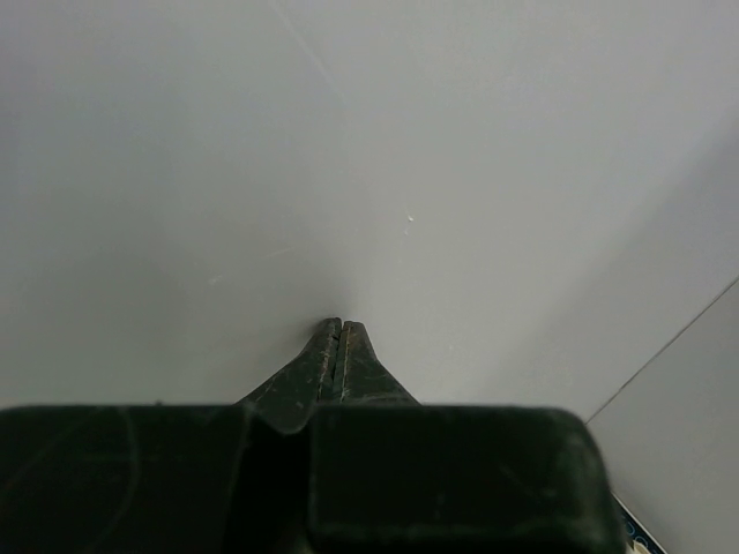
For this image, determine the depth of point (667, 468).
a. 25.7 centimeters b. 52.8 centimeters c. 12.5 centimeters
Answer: b.
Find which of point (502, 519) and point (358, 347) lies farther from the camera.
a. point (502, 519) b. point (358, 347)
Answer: b.
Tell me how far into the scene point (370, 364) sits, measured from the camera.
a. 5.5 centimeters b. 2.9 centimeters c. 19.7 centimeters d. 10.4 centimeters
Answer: d.
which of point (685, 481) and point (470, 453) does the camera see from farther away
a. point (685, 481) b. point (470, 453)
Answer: a.
